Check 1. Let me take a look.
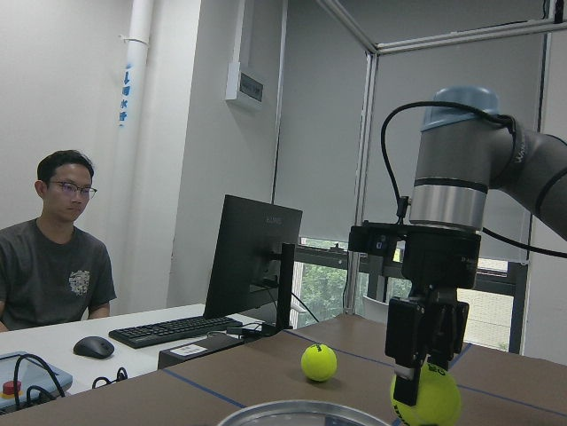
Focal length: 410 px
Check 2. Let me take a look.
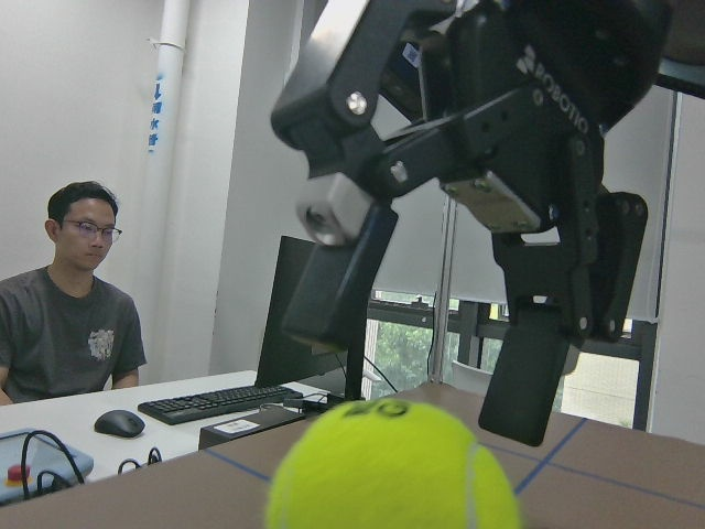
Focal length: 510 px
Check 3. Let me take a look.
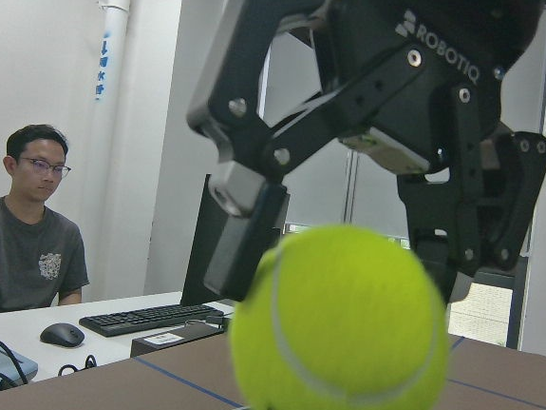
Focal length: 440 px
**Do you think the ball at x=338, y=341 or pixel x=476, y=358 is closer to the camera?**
the ball at x=338, y=341

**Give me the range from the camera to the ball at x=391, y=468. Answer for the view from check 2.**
11 cm

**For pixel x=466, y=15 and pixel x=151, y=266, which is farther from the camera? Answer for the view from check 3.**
pixel x=151, y=266

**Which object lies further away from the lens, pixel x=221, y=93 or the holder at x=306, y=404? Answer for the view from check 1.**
pixel x=221, y=93

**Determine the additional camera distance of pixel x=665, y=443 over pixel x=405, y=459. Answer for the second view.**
93 cm

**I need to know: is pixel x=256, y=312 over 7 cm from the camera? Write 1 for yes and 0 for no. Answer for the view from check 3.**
1

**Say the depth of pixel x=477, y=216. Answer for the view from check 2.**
18 cm

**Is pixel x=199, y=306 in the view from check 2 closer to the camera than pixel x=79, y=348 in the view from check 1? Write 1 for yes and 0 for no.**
0

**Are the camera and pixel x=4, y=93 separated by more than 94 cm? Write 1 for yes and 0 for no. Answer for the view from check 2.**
1

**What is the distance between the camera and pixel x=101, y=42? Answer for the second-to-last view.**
242 cm

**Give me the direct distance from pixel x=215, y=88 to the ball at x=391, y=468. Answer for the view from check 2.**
255 cm

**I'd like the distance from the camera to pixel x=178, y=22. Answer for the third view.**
235 cm

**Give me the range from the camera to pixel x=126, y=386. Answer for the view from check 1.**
67 cm

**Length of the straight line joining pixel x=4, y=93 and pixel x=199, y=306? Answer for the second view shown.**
119 cm

